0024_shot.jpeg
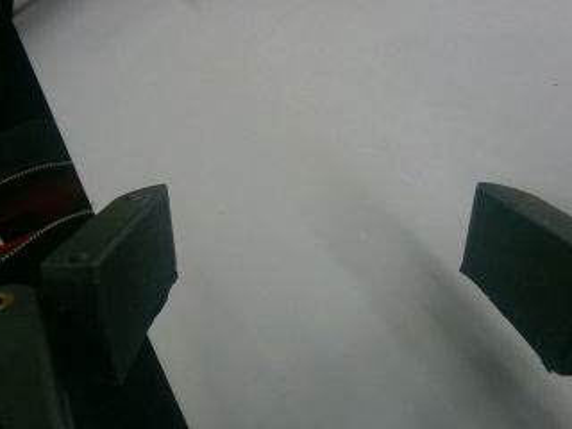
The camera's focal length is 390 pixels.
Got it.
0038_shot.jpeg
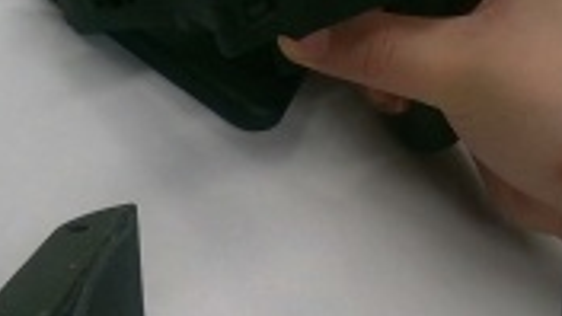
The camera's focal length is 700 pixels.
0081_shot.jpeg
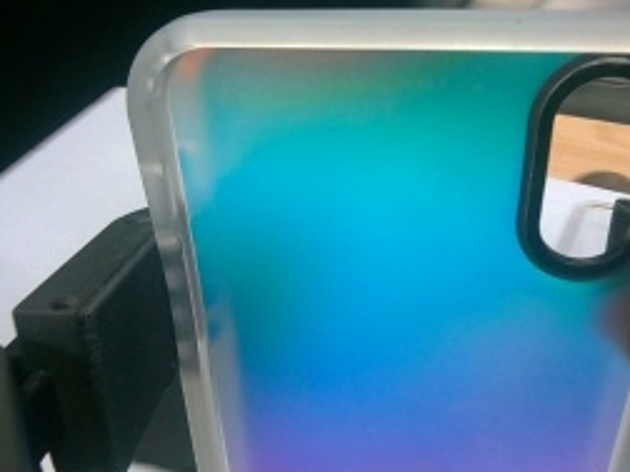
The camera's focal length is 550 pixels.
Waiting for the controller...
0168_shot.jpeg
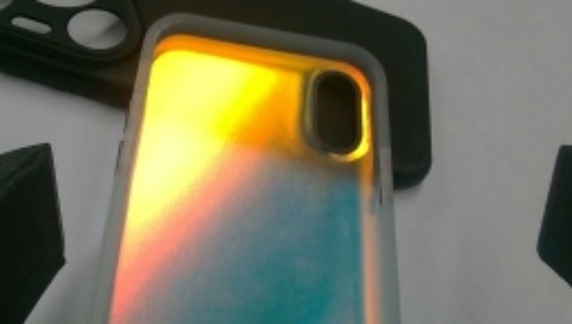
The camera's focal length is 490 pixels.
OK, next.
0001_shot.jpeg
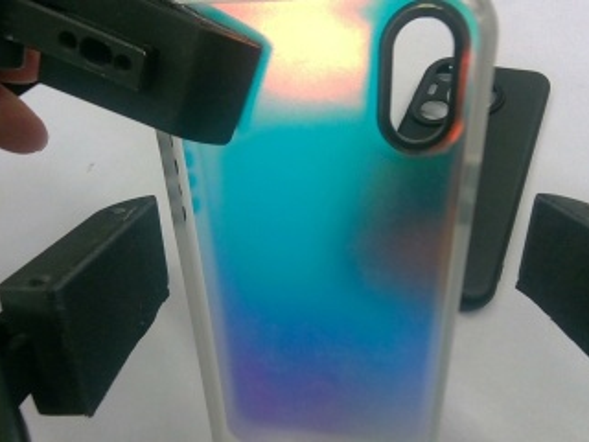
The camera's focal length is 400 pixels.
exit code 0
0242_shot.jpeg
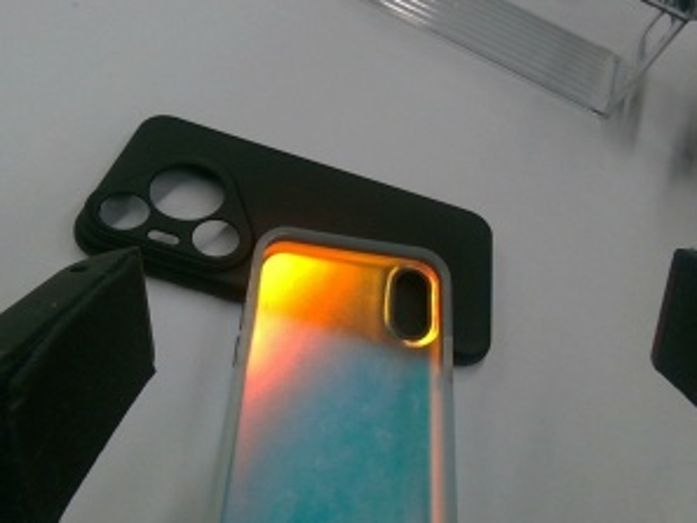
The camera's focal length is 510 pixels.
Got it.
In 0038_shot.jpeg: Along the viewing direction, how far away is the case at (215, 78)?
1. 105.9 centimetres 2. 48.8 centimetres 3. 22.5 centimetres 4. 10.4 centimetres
3
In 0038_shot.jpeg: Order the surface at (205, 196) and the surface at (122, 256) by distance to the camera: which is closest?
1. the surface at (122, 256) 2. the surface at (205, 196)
1
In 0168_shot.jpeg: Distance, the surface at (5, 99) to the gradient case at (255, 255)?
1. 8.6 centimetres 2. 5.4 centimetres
1
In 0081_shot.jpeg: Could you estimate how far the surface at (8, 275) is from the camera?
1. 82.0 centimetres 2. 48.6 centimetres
2
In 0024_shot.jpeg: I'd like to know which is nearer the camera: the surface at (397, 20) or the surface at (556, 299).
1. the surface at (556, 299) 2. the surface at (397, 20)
1
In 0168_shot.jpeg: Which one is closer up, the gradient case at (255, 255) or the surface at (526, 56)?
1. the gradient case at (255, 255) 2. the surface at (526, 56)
1
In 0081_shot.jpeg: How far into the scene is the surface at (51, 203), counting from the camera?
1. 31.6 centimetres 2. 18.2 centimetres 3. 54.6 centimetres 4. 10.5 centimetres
3
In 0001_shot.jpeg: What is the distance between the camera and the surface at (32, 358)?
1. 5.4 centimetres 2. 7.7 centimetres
2
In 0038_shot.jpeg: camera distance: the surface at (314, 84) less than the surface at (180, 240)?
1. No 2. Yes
1
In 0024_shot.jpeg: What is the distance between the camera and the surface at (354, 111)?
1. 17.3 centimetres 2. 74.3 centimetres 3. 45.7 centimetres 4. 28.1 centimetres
1
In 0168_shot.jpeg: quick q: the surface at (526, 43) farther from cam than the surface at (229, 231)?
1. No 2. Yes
2
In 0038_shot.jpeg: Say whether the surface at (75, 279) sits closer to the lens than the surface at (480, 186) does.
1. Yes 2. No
1
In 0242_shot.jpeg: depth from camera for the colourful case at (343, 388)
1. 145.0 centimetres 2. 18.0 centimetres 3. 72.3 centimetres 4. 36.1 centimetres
2
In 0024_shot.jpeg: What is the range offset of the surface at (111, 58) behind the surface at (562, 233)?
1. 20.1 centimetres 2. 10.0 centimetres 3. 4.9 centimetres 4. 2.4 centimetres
1
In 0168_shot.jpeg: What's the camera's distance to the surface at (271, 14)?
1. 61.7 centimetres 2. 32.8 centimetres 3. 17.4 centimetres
3
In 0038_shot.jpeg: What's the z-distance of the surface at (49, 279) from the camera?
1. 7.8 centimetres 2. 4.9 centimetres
1
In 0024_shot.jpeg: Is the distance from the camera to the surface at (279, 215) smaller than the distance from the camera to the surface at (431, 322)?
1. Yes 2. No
2
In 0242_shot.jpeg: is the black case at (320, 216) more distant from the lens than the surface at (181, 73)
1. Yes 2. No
2
